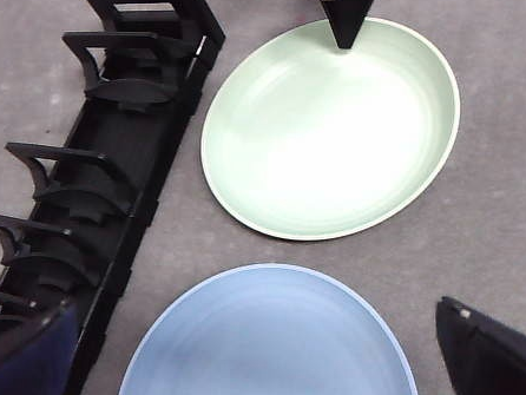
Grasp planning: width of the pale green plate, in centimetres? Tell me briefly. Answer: Width-wise, the pale green plate comes in at 20.4cm.
